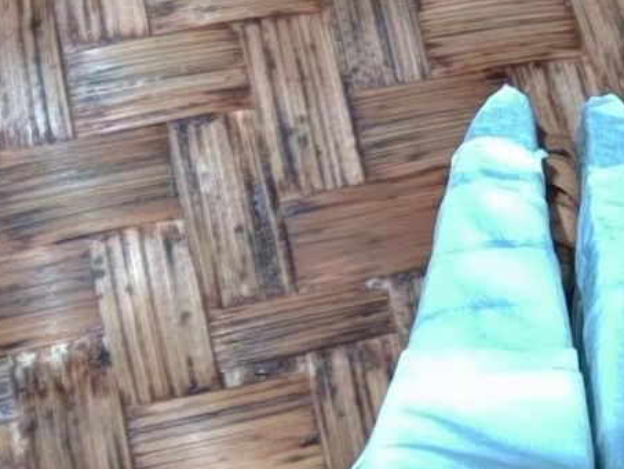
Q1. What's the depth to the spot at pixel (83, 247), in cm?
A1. ~13.0 centimeters

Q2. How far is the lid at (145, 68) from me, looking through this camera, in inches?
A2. ~5.3 inches

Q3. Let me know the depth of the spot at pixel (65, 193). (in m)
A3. ~0.132 meters

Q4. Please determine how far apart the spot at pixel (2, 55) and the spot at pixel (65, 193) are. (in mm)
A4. ~22 millimeters

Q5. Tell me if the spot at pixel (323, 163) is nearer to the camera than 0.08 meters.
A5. no

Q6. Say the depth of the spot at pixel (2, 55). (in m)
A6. ~0.136 meters

